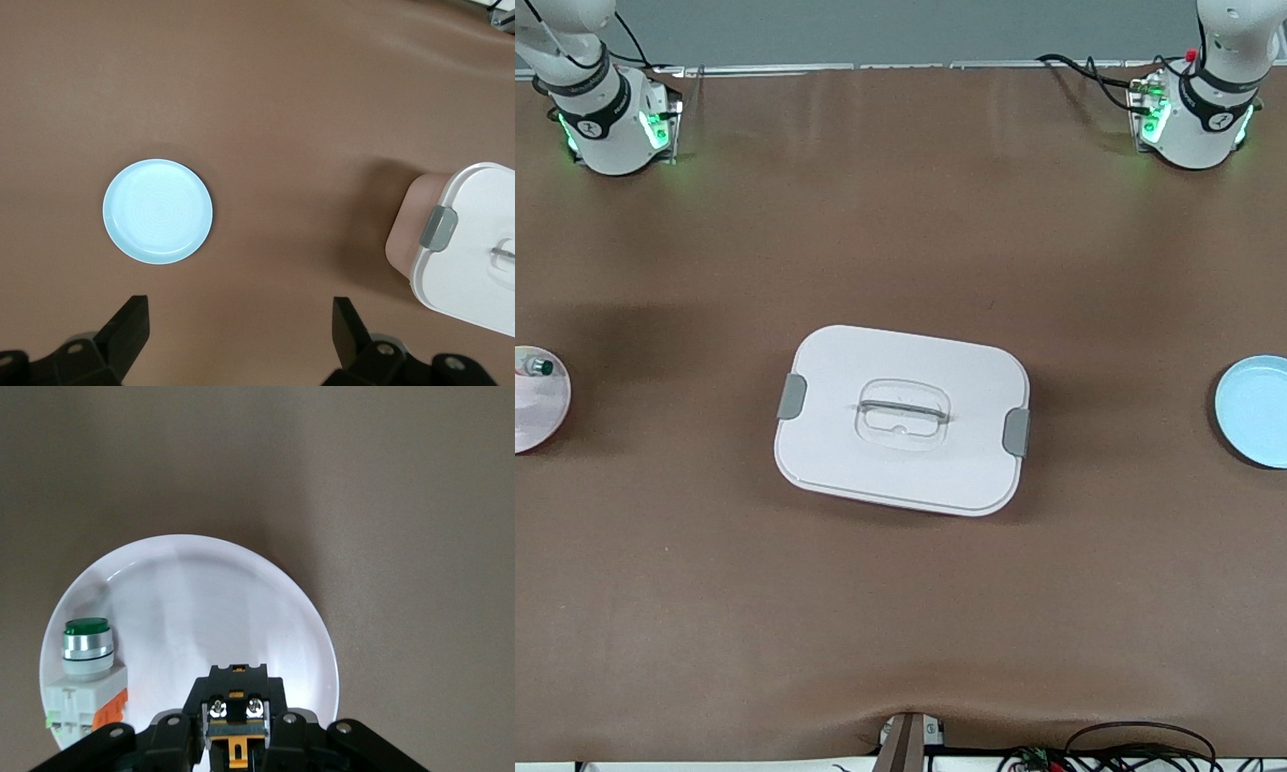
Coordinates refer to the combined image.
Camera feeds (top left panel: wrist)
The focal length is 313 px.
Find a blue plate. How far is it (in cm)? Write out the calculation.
Pixel: (157, 210)
Edges: (102, 212), (212, 212)
Size in the image = 212 − 102 = 110 px
Real size ≈ 18.8 cm
Distance from the camera = focal length × real size ÷ size in the image = 313 × 18.8 ÷ 110 = 53.5 cm
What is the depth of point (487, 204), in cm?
45.4
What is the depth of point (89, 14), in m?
0.50
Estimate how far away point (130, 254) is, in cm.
54.8
